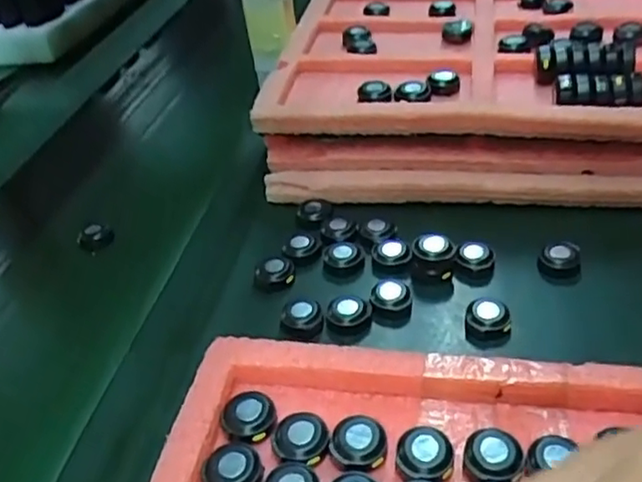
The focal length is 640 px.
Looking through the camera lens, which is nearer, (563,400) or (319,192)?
(563,400)

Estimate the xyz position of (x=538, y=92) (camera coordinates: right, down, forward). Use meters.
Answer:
(0.182, -0.124, 0.534)

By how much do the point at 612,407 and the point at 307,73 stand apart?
0.404 m

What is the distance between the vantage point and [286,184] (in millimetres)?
552

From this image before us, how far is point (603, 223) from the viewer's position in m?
0.513

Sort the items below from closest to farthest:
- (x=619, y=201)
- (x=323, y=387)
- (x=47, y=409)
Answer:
(x=323, y=387)
(x=619, y=201)
(x=47, y=409)

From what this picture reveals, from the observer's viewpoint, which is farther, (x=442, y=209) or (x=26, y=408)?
(x=26, y=408)

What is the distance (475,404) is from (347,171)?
0.802ft

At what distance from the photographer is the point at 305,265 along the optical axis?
19.46 inches

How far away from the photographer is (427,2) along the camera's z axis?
72.2cm

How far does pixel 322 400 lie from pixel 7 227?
755 millimetres

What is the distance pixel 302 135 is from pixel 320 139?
0.016 m

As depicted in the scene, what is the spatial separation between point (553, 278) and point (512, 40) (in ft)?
0.836

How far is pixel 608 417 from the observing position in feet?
1.139

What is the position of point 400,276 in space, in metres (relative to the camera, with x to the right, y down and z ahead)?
(0.060, 0.027, 0.477)

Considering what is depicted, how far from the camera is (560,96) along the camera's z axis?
48.5 cm

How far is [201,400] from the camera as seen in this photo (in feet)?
1.173

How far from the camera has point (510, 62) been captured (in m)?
0.567

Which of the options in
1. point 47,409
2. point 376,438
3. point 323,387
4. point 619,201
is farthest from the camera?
point 47,409

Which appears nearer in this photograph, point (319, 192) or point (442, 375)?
point (442, 375)

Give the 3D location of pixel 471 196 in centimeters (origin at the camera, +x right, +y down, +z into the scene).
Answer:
(12.4, -3.7, 52.7)

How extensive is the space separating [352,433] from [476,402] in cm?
7.5

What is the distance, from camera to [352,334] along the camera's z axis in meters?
0.438
